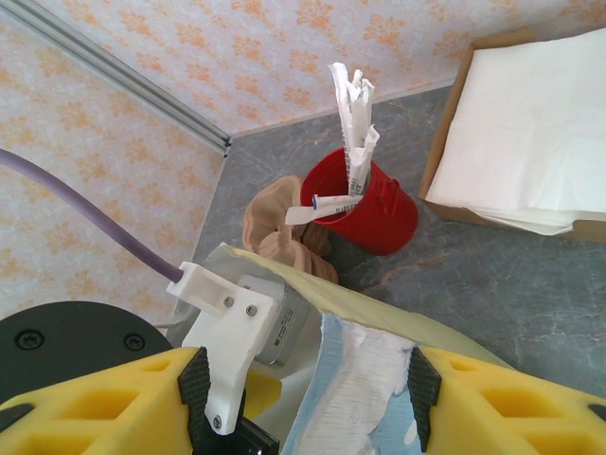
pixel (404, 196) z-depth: 43.8 cm
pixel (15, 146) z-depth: 61.3 cm
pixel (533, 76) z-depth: 38.5 cm
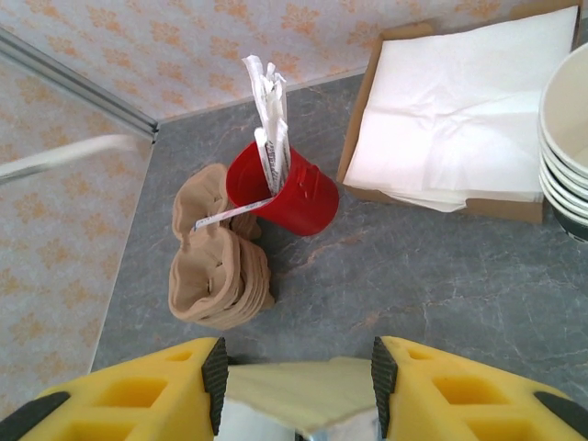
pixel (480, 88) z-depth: 37.2 cm
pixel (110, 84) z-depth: 72.5 cm
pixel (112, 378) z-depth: 6.9 cm
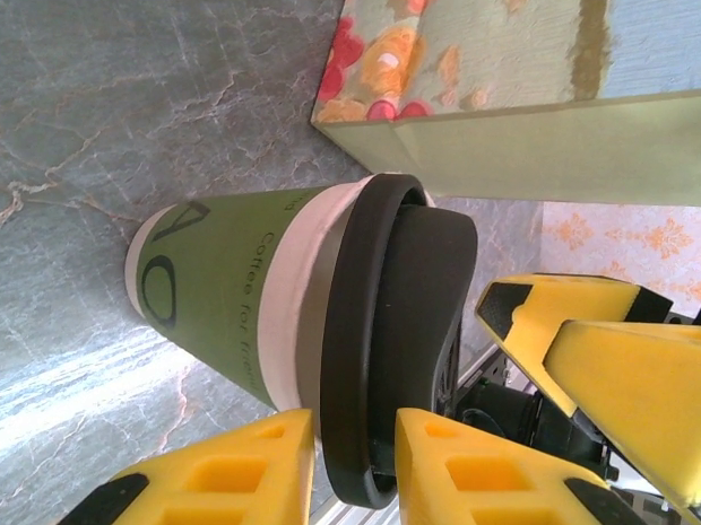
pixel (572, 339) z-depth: 10.9 cm
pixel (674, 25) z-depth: 15.2 cm
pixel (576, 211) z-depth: 69.7 cm
